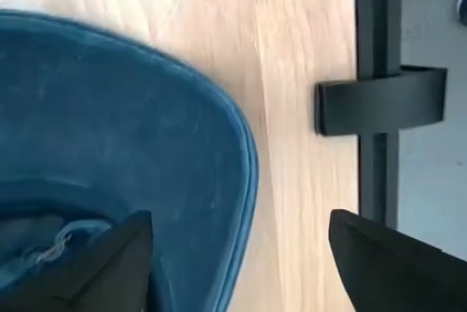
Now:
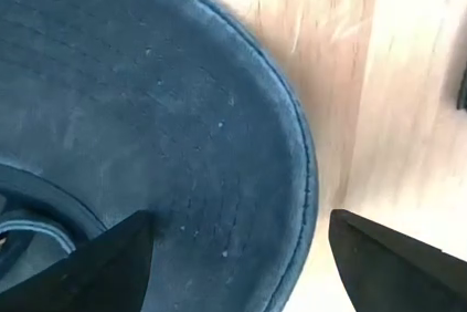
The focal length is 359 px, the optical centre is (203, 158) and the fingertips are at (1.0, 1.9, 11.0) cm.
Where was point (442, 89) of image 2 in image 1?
[306, 124]
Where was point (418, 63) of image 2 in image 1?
[291, 95]
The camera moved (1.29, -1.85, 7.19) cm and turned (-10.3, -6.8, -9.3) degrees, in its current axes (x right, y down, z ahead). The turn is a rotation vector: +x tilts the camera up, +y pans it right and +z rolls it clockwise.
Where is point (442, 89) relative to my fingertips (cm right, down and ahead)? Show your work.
Same point in image 1: (306, 124)
Lens distortion: small
Without the rotation = (306, 124) rotated by (10.3, 6.8, 9.3) degrees = (368, 77)
Disparity in x = 368 - 442 = -74 px
Pixels from centre = 368 - 203 = 165 px
Depth = (focal length * move right - pixels from centre * move ahead) / disparity = (359 * 1.29 - 165 * 7.19) / (-74) = (463.11 - 1186.35) / (-74) = -723.24 / (-74) = 9.8 cm
Right of the camera = (x - centre x) * depth / focal length = (442 - 203) * 9.8 / 359 = 6.5 cm
Down from the camera = (y - centre y) * depth / focal length = (89 - 158) * 9.8 / 359 = -1.9 cm
From the fingertips = (right, down, depth) - fingertips = (6.5, -1.9, 9.8) - (1.0, 1.9, 11.0) = (5.5, -3.8, -1.2) cm
Would the fingertips close on that exact spot? no
